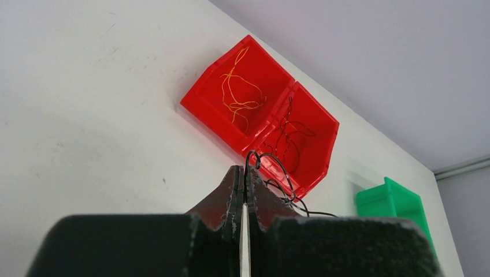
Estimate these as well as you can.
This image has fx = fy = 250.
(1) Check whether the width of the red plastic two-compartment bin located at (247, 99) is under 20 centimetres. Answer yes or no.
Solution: No.
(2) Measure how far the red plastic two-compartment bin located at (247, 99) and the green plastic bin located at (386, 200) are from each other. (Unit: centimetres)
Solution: 32.6 centimetres.
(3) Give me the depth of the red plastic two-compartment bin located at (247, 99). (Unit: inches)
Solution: 18.9 inches.
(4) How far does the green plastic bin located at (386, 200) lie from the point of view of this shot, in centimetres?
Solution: 47.1 centimetres.
